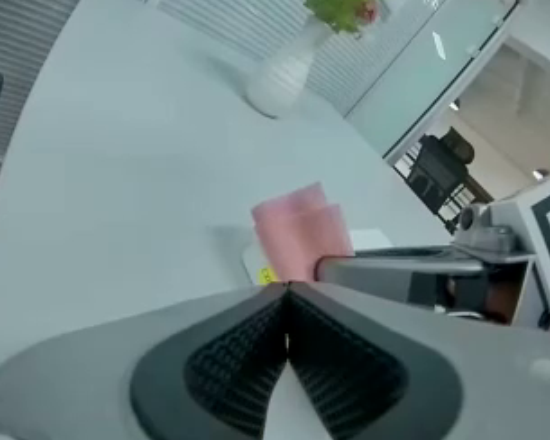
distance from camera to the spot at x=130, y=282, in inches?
5.9 in.
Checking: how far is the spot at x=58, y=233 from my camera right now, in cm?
13.6 cm.
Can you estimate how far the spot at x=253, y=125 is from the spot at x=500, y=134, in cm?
515.3 cm.
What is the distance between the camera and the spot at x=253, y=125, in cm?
41.6 cm.
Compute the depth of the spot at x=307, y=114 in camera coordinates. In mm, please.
703 mm.
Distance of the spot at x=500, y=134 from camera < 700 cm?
Yes.
